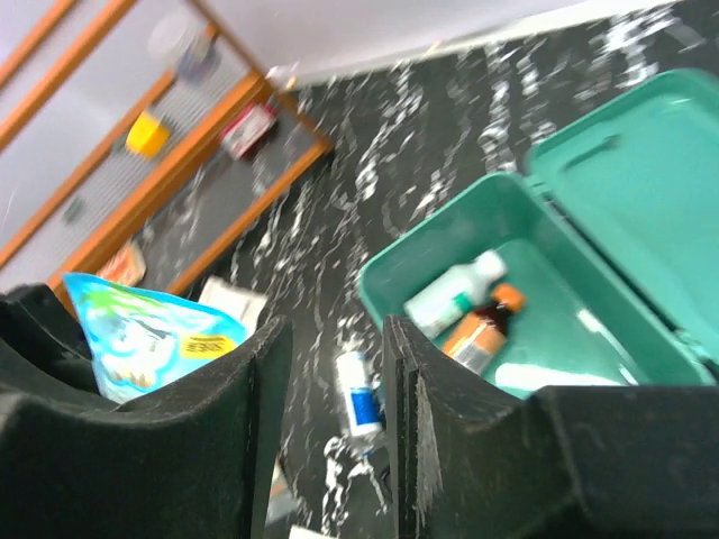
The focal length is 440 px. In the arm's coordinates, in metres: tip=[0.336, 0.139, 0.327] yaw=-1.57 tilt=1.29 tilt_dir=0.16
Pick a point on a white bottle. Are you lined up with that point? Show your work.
White bottle: at (457, 291)
Going straight down, the gripper lands at: (499, 400)
Gap right in the image ≈ -0.020 m
Gap up in the image ≈ 0.098 m
Image right, in the arm's axes = (cos(yaw), sin(yaw)) = (cos(-1.57), sin(-1.57)) = (0.001, -1.000)
Image up, in the arm's axes = (-sin(yaw), cos(yaw)) = (1.000, 0.001)
Move = gap right · image right + gap up · image up = -0.020 · (0.001, -1.000) + 0.098 · (1.000, 0.001) = (0.098, 0.020) m
Goal = tip + move = (0.336, 0.139) + (0.098, 0.020) = (0.434, 0.159) m
Distance to move = √(0.098² + 0.020²) = 0.100 m
Lined up (within 0.02 m)? 0.100 ≥ 0.02, so no
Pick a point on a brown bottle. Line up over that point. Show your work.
Brown bottle: at (478, 337)
Going straight down, the gripper lands at: (499, 400)
Gap right in the image ≈ -0.005 m
Gap up in the image ≈ 0.052 m
Image right, in the arm's axes = (cos(yaw), sin(yaw)) = (cos(-1.57), sin(-1.57)) = (0.001, -1.000)
Image up, in the arm's axes = (-sin(yaw), cos(yaw)) = (1.000, 0.001)
Move = gap right · image right + gap up · image up = -0.005 · (0.001, -1.000) + 0.052 · (1.000, 0.001) = (0.052, 0.005) m
Goal = tip + move = (0.336, 0.139) + (0.052, 0.005) = (0.388, 0.144) m
Distance to move = √(0.052² + 0.005²) = 0.052 m
Lined up to begin with (within 0.02 m)? 0.052 ≥ 0.02, so no
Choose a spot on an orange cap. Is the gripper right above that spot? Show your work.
Orange cap: at (506, 294)
Going straight down, the gripper lands at: (499, 400)
Gap right in the image ≈ 0.022 m
Gap up in the image ≈ 0.090 m
Image right, in the arm's axes = (cos(yaw), sin(yaw)) = (cos(-1.57), sin(-1.57)) = (0.001, -1.000)
Image up, in the arm's axes = (-sin(yaw), cos(yaw)) = (1.000, 0.001)
Move = gap right · image right + gap up · image up = 0.022 · (0.001, -1.000) + 0.090 · (1.000, 0.001) = (0.090, -0.022) m
Goal = tip + move = (0.336, 0.139) + (0.090, -0.022) = (0.426, 0.117) m
Distance to move = √(0.090² + (-0.022)²) = 0.093 m
Lined up (within 0.02 m)? 0.093 ≥ 0.02, so no
